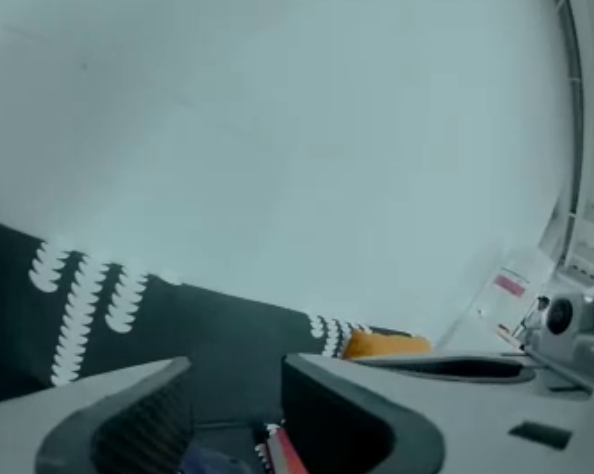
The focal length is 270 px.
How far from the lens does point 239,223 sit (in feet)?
1.682

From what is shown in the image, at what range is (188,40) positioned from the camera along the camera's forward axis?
33.1 cm

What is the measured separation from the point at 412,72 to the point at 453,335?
1492mm

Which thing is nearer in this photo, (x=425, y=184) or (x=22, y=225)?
(x=22, y=225)

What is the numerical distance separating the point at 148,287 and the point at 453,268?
1222 mm

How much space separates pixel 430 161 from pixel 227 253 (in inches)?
25.60

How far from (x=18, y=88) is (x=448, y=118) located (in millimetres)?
1015

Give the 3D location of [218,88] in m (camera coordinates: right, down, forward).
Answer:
(-0.119, -0.245, 0.389)

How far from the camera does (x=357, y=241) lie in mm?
723

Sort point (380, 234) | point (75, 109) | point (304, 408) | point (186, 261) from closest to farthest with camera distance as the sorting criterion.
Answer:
point (304, 408) < point (75, 109) < point (186, 261) < point (380, 234)

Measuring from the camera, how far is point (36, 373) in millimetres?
280

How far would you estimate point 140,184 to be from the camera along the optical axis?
37.9 cm

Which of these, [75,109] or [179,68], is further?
[179,68]

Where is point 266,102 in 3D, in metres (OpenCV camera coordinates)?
(-0.047, -0.239, 0.446)

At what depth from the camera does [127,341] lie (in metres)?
0.382

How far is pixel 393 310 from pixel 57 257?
102.5cm

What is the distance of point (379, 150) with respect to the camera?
0.642 meters

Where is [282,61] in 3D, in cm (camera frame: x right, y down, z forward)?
(-1.4, -31.2, 43.0)

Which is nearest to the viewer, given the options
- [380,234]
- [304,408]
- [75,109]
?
[304,408]

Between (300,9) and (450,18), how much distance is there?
1.774 feet

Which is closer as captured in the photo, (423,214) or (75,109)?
(75,109)

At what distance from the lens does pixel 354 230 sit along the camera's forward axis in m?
0.700

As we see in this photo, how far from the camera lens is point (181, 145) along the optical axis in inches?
15.50
